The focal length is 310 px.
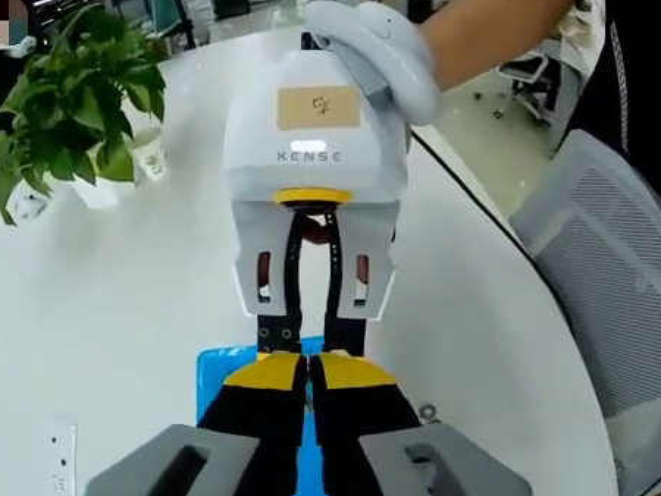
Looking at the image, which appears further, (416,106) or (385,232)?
(385,232)

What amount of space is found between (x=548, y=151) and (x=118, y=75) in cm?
229.1

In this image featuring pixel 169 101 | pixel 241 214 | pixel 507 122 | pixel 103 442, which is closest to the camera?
pixel 241 214

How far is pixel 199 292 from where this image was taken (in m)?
0.344

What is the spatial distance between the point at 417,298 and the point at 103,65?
1.677ft

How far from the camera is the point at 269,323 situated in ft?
0.524

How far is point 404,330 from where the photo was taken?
30.0cm

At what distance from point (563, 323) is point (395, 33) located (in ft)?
1.152

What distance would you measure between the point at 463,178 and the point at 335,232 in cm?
35.6

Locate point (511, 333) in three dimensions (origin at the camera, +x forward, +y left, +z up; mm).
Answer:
(281, -192, -95)

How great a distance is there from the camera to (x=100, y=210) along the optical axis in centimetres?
45.9

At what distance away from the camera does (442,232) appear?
0.374 meters

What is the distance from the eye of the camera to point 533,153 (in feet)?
5.459

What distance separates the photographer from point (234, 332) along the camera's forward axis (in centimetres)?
31.0

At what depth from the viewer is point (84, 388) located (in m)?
0.256

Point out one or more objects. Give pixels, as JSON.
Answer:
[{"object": "mesh chair", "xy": [632, 279]}]

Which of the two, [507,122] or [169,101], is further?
[507,122]

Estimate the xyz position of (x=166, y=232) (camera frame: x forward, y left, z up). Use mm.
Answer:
(409, 238, 18)
